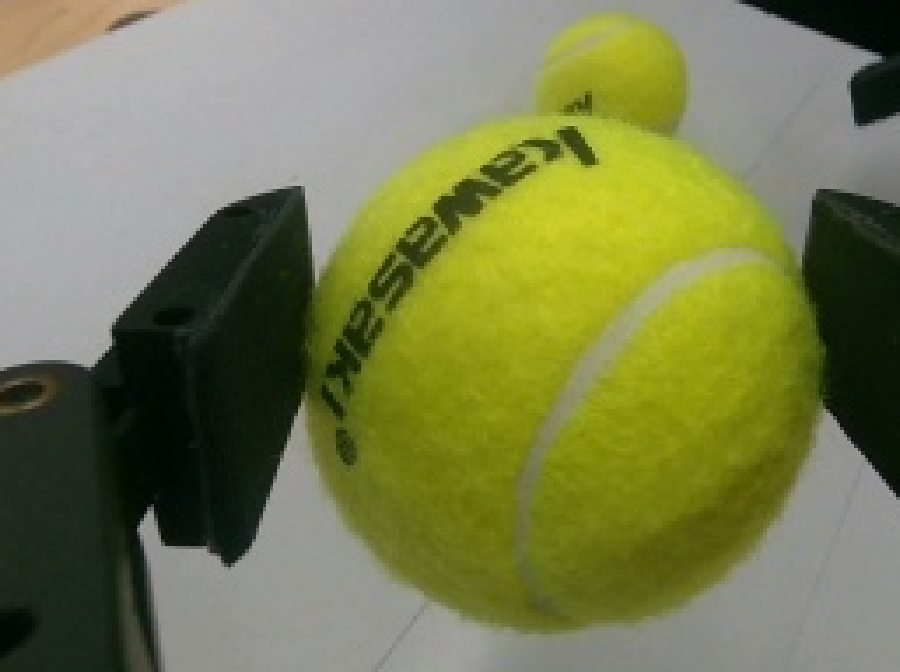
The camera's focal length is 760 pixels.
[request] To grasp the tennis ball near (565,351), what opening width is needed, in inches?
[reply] About 2 in.
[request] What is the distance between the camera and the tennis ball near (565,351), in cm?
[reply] Estimated at 6 cm.
